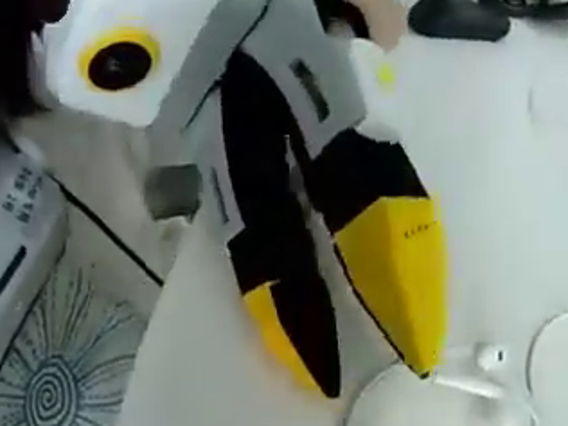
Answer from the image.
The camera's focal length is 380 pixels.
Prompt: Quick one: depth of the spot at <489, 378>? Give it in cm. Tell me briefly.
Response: 11.9 cm, roughly.

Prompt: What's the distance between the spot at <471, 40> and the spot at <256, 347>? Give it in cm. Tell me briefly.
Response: It's about 32.0 cm.

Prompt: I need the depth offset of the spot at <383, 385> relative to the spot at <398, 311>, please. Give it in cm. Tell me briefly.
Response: Around 3.4 cm deeper.

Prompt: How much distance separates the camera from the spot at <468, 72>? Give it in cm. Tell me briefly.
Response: Looks like 25.8 cm.

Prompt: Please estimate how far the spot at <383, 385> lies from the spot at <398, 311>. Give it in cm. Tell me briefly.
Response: approx 5.2 cm

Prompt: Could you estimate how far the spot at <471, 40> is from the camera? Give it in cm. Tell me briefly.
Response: Maybe 29.7 cm.

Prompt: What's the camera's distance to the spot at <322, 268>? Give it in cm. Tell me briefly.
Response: I'd say 17.2 cm.

